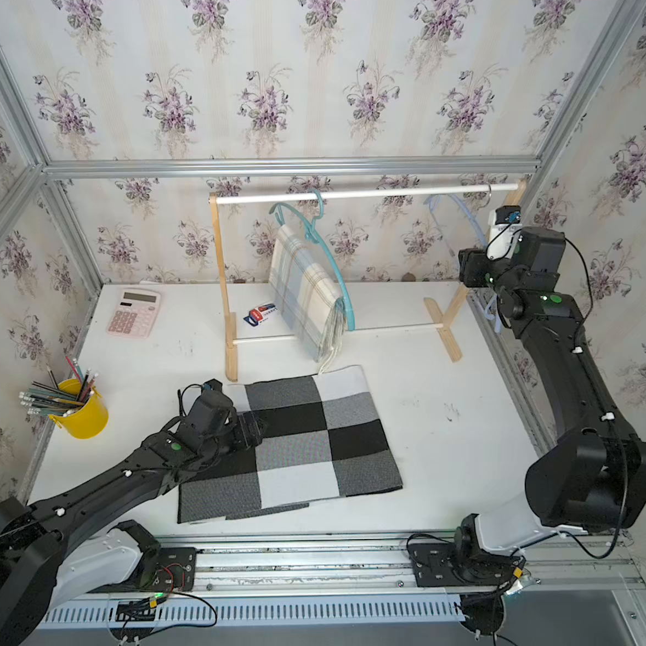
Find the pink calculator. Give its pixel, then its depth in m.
(135, 315), 1.131 m
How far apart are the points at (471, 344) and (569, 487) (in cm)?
68.7
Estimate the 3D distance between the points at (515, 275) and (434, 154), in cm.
47.0
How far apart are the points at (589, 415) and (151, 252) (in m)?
1.08
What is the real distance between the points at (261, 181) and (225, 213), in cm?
14.0
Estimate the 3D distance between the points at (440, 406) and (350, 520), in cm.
35.0
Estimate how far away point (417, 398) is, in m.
0.98
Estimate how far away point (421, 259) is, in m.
1.22
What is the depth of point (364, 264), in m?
1.23
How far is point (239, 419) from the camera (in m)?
0.76
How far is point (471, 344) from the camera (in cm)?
108.6
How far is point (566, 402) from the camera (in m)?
0.48
